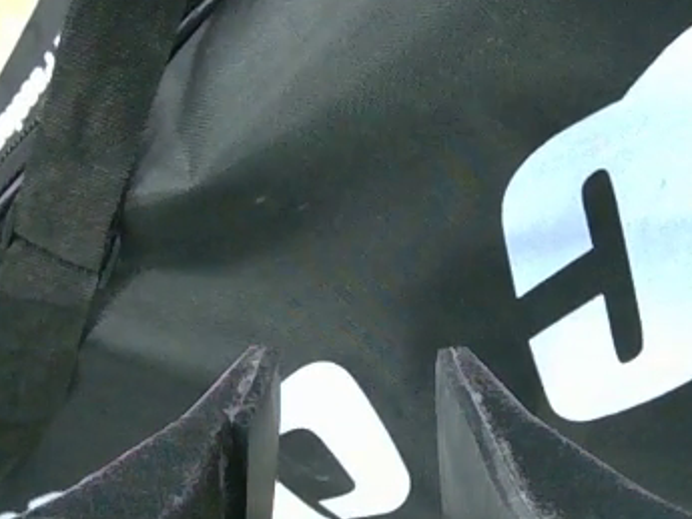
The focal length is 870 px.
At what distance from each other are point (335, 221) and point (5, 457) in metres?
0.120

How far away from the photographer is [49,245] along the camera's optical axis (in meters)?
0.185

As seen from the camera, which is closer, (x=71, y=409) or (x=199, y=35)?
(x=199, y=35)

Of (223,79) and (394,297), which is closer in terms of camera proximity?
(223,79)

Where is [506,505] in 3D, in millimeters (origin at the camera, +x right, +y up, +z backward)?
(15, -22, -79)

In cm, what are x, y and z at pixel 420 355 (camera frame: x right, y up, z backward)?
(1.7, -2.2, -20.2)

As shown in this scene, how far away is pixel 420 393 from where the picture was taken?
8.17 inches

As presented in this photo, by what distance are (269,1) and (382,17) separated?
0.024 metres

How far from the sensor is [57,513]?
7.9 centimetres

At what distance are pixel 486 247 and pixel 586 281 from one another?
23mm

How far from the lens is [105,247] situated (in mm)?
186

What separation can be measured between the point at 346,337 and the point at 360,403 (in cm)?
2.0

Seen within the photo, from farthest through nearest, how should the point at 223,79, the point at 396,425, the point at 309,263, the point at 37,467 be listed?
the point at 37,467, the point at 396,425, the point at 309,263, the point at 223,79

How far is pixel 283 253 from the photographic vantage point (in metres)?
0.191

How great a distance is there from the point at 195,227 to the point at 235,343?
35 mm

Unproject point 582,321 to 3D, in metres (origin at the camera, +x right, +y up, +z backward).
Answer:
(0.052, -0.014, -0.190)

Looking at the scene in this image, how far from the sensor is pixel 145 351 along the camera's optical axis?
21.0 cm

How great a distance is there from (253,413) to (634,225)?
0.098 m

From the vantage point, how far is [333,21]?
16.3 centimetres

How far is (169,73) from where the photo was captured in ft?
0.575

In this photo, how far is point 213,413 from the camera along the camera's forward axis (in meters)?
0.110

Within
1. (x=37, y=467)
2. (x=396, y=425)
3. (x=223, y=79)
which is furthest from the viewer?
(x=37, y=467)

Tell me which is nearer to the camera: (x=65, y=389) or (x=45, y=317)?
(x=45, y=317)
